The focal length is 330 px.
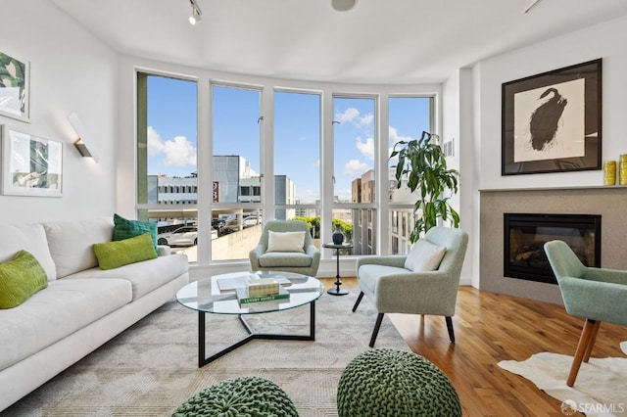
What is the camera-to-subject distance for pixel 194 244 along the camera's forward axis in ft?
14.3

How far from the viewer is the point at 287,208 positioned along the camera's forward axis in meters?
4.70

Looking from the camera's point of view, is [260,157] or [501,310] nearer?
[501,310]

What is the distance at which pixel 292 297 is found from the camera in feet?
7.43

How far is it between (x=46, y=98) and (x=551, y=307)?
204 inches

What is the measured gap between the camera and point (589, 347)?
81.0 inches

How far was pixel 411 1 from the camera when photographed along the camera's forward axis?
9.29ft

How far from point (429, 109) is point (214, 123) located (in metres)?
3.15

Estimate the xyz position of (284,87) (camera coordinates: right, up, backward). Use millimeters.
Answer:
(-407, 1703, -4609)

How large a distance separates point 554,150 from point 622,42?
42.4 inches

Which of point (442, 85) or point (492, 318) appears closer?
point (492, 318)

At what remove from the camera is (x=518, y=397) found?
175cm

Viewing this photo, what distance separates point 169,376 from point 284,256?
5.84ft

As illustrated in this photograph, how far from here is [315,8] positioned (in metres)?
2.94

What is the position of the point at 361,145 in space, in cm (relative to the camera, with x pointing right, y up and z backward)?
(71, 94, -487)

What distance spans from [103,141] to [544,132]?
191 inches

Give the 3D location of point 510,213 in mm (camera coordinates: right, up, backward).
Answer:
(2316, -63, -3844)

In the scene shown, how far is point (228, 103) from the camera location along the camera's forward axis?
177 inches

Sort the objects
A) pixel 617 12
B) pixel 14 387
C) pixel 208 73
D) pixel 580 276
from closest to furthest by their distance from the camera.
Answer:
1. pixel 14 387
2. pixel 580 276
3. pixel 617 12
4. pixel 208 73

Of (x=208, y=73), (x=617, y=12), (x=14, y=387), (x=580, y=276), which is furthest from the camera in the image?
(x=208, y=73)

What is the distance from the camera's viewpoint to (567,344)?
243 cm

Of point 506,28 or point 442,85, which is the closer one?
point 506,28

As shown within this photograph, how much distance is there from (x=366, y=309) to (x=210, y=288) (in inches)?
60.8
